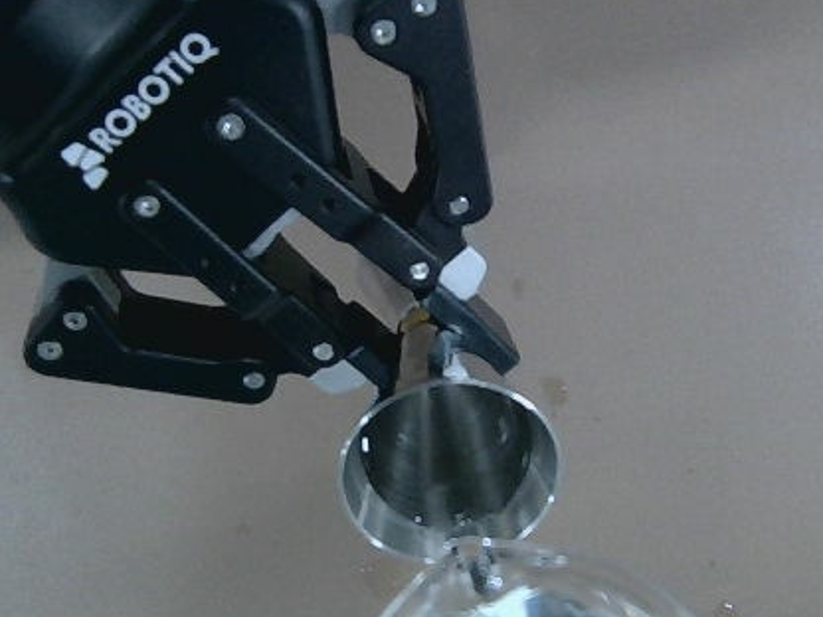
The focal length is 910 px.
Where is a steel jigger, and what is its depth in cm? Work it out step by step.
Pixel: (448, 463)
Edge pixels: (367, 413), (552, 502)
Span in pixels = sqrt((552 - 367)^2 + (502 - 413)^2) = 205 px
Actual span ≈ 4.7 cm
Depth = focal length * actual span / span in pixels = 910 * 4.7 / 205 = 20.9 cm
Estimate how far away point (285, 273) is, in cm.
21.8
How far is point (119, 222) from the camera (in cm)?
19.6
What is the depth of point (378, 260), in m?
0.213
